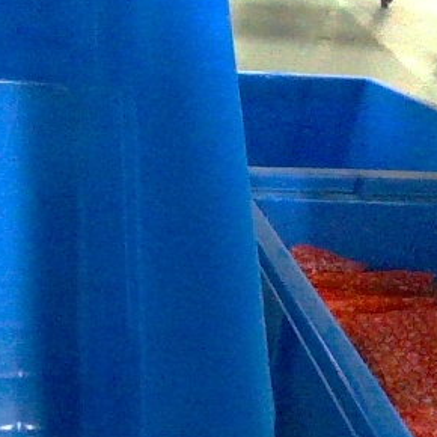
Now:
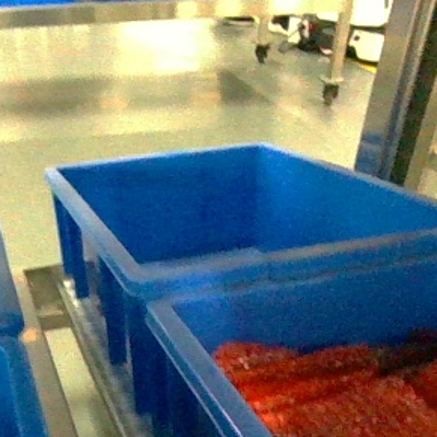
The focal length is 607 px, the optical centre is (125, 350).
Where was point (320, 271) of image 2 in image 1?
[405, 196]
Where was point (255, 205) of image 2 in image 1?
[349, 141]
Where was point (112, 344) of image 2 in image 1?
hidden
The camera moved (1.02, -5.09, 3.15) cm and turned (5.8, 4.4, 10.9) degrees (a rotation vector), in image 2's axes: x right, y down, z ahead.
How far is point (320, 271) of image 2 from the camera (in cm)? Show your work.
In image 1: (405, 196)
Lens distortion: small
With the camera's turn undone = (405, 196) rotated by (-5.8, -4.4, -10.9) degrees = (318, 220)
Disparity in y = 220 - 271 = -51 px
Pixels from centre = 220 - 350 = -130 px
Depth = (focal length * move down - pixels from centre * move ahead) / disparity = (607 * (-5.09) - (-130) * 3.15) / (-51) = (-3089.63 - (-409.5)) / (-51) = -2680.13 / (-51) = 52.6 cm
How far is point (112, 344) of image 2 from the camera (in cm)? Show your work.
In image 1: hidden, so can't triangulate
Estimated depth: about 64.0 cm
